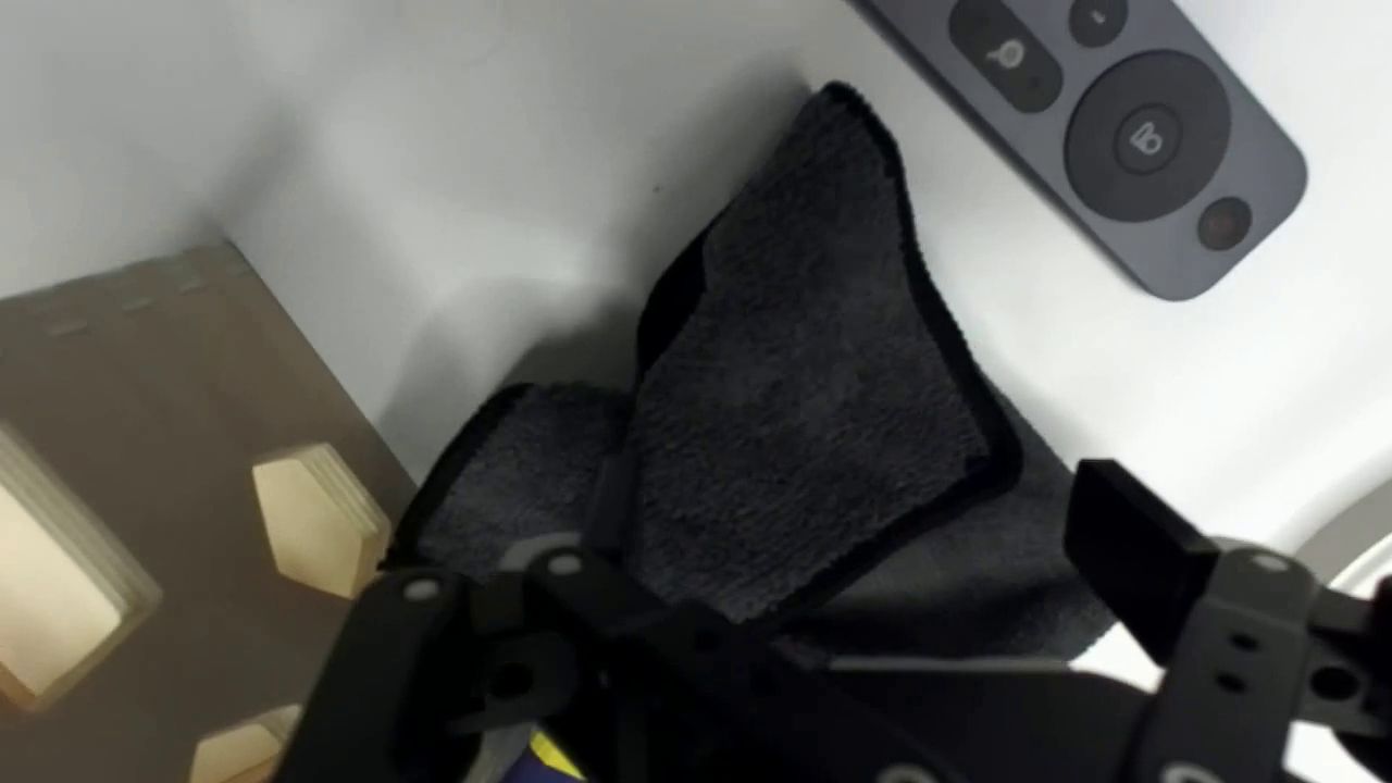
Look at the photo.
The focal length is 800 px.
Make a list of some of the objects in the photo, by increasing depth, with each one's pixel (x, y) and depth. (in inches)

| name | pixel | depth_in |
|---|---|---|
| dark gray cloth | [821, 449] | 7.2 |
| gray remote control | [1121, 111] | 7.6 |

